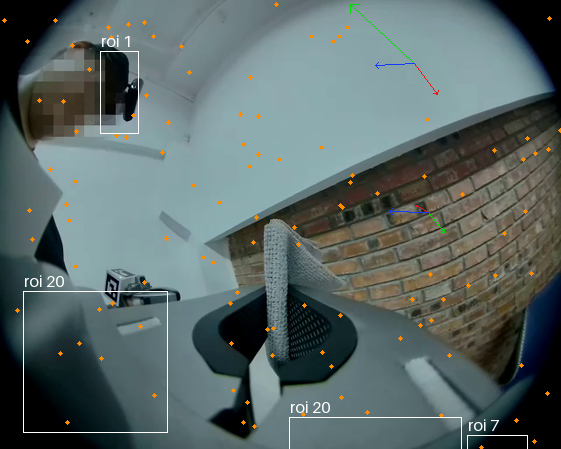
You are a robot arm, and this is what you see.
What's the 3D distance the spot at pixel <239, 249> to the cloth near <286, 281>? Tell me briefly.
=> Around 74.4cm.
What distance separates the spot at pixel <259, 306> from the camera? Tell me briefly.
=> Somewhere near 7.7cm.
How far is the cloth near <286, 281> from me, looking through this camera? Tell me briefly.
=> About 8.5cm.
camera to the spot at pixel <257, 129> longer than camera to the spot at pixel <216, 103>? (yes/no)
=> No.
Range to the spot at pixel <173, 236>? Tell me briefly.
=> Estimated at 68.0cm.
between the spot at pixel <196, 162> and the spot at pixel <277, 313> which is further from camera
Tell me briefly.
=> The spot at pixel <196, 162> is more distant.
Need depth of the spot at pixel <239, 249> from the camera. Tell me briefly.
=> That's 77.0cm.
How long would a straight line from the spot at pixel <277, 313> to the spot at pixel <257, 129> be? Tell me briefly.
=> That's roughly 59.9cm.
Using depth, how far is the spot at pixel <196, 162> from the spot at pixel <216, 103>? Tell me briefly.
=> Somewhere around 45.0cm.
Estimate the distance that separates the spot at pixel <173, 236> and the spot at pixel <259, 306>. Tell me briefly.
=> It comes to 89.0cm.
